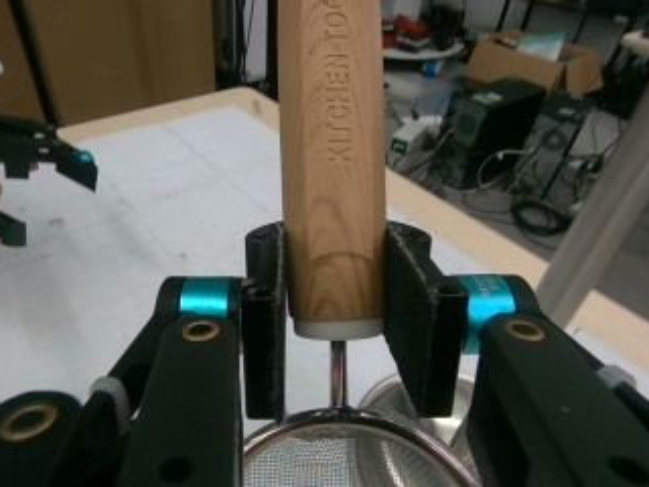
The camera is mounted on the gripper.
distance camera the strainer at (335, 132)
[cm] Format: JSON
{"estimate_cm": 9.6}
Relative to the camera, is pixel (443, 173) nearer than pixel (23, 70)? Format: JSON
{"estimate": false}
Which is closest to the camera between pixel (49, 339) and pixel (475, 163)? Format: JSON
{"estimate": "pixel (49, 339)"}
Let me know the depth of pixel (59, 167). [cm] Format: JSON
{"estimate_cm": 35.6}
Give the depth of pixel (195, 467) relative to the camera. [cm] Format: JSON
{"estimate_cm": 4.2}
